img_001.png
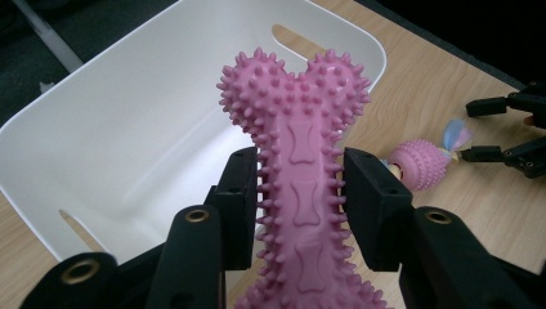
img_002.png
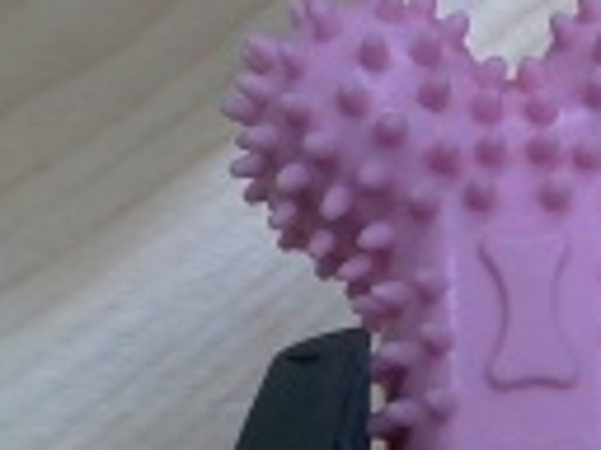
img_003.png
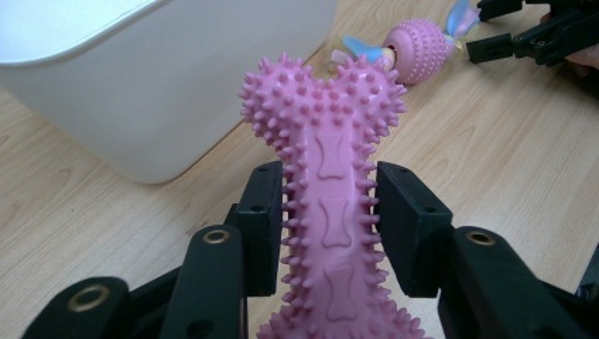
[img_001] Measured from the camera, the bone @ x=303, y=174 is 8.5 centimeters away.
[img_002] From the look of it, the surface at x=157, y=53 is 20.1 centimeters from the camera.
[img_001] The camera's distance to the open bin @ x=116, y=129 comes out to 26.3 centimeters.
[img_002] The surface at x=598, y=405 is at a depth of 8.3 centimeters.
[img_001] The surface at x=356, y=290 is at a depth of 7.5 centimeters.
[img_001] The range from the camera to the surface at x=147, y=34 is 23.7 centimeters.
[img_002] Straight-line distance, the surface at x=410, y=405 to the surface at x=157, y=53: 13.0 centimeters.
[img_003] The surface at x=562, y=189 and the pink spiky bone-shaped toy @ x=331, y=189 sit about 29.5 centimeters from each other.
